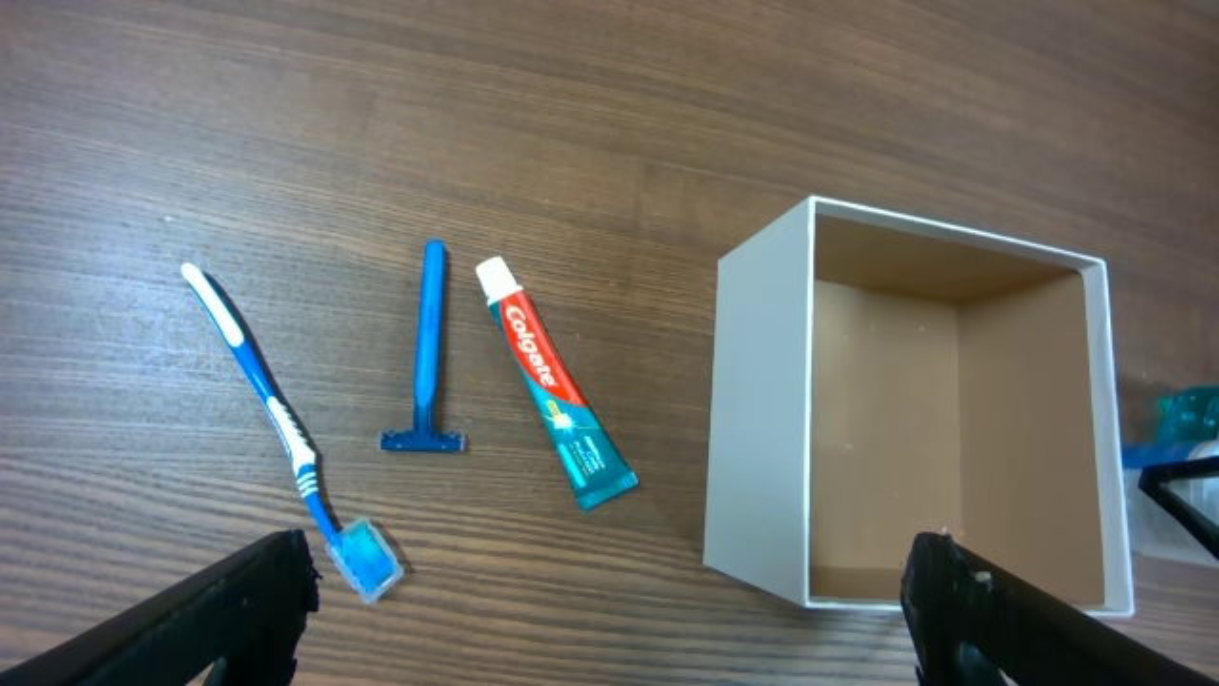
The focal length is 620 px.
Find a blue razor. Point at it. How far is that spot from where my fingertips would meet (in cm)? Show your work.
Where the fingertips would meet: at (603, 563), depth ≈ 9.5 cm
Blue razor: at (421, 439), depth ≈ 31.6 cm
Ahead = object depth − fingertip depth = 31.6 − 9.5 = 22.1 cm
Right of the fingertips ≈ -9.5 cm
Down from the fingertips ≈ 1.4 cm
Straight-line distance = √(ahead² + right² + down²) = √(22.1² + (-9.5)² + 1.4²) = 24.1 cm
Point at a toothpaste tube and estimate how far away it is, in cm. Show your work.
Pixel: (602, 477)
Edges: (491, 258), (610, 497)
Apparent size = √((610 − 491)² + (497 − 258)²) = 267 px
Physical size ≈ 14.4 cm
Distance = focal length × physical size / apparent size = 620 × 14.4 / 267 = 33.4 cm
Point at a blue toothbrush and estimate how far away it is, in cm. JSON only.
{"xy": [362, 553], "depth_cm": 29.8}
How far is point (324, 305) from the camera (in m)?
0.324
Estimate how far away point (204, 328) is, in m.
0.308
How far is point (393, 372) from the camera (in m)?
0.328
